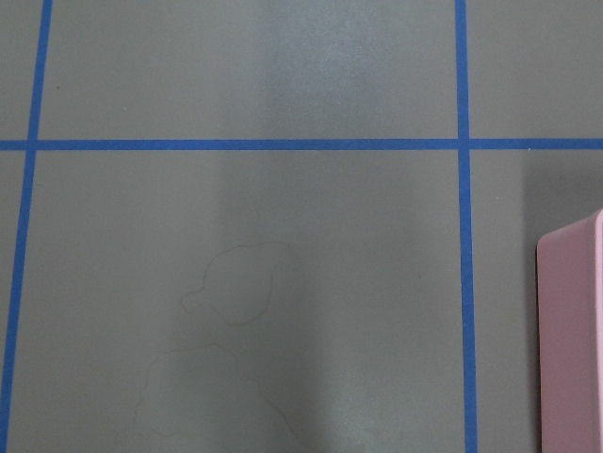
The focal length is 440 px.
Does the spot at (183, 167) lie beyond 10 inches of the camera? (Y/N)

Y

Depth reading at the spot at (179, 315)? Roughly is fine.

It's 15 inches away.

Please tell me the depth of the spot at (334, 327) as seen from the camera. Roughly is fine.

Around 15 inches.

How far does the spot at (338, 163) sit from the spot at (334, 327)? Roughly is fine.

About 6 inches, straight-line.

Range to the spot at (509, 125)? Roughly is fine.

About 15 inches.

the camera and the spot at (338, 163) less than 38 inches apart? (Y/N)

Y

